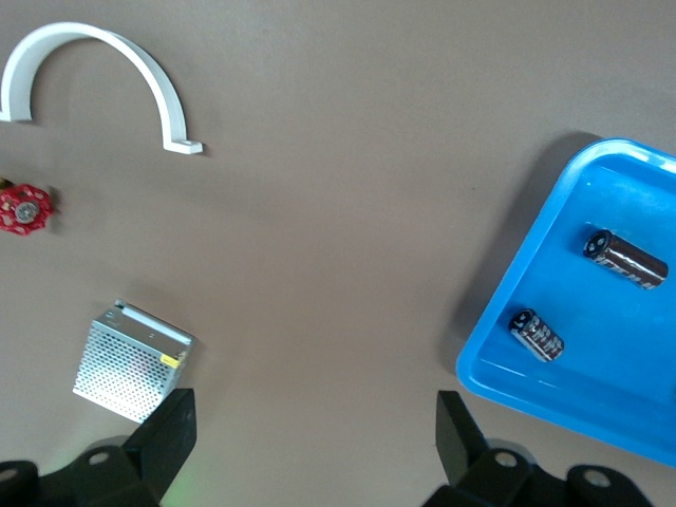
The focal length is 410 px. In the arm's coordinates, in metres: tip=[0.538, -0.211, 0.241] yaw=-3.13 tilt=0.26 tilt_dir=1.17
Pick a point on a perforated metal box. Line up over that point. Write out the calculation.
Perforated metal box: at (134, 356)
Spot straight below the gripper: (357, 239)
Gap right in the picture: about -0.236 m
Gap up in the picture: about -0.122 m
Picture right, in the arm's axes = (cos(yaw), sin(yaw)) = (cos(-3.13), sin(-3.13)) = (-1.000, -0.012)
Picture up, in the arm's axes = (-sin(yaw), cos(yaw)) = (0.012, -1.000)
Move = gap right * picture right + gap up * picture up = -0.236 * (-1.000, -0.012) + (-0.122) * (0.012, -1.000) = (0.235, 0.125) m
New position = tip + move = (0.538, -0.211) + (0.235, 0.125) = (0.773, -0.086) m
Length of the move = sqrt(0.235^2 + 0.125^2) = 0.266 m
Lined up before moving (within 0.02 m)? 0.266 >= 0.02, so no
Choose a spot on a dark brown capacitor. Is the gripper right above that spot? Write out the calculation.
Dark brown capacitor: at (606, 248)
Spot straight below the gripper: (357, 239)
Gap right in the picture: about 0.214 m
Gap up in the picture: about 0.004 m
Picture right, in the arm's axes = (cos(yaw), sin(yaw)) = (cos(-3.13), sin(-3.13)) = (-1.000, -0.012)
Picture up, in the arm's axes = (-sin(yaw), cos(yaw)) = (0.012, -1.000)
Move = gap right * picture right + gap up * picture up = 0.214 * (-1.000, -0.012) + 0.004 * (0.012, -1.000) = (-0.214, -0.007) m
New position = tip + move = (0.538, -0.211) + (-0.214, -0.007) = (0.324, -0.218) m
Length of the move = sqrt((-0.214)^2 + (-0.007)^2) = 0.214 m
Lined up (within 0.02 m)? 0.214 >= 0.02, so no
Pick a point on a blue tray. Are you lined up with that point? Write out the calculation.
Blue tray: at (608, 390)
Spot straight below the gripper: (357, 239)
Gap right in the picture: about 0.261 m
Gap up in the picture: about -0.161 m
Picture right, in the arm's axes = (cos(yaw), sin(yaw)) = (cos(-3.13), sin(-3.13)) = (-1.000, -0.012)
Picture up, in the arm's axes = (-sin(yaw), cos(yaw)) = (0.012, -1.000)
Move = gap right * picture right + gap up * picture up = 0.261 * (-1.000, -0.012) + (-0.161) * (0.012, -1.000) = (-0.263, 0.158) m
New position = tip + move = (0.538, -0.211) + (-0.263, 0.158) = (0.275, -0.053) m
Length of the move = sqrt((-0.263)^2 + 0.158^2) = 0.307 m
Lined up (within 0.02 m)? 0.307 >= 0.02, so no
